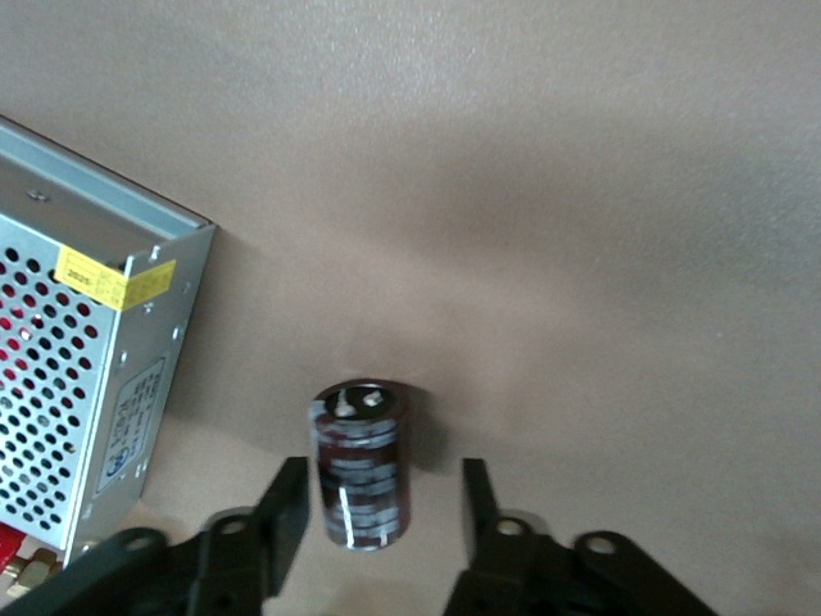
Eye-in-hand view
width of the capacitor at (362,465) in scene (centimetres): 2.8
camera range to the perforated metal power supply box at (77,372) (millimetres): 135
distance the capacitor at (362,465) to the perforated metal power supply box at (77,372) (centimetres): 8.2
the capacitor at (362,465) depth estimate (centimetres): 14.3
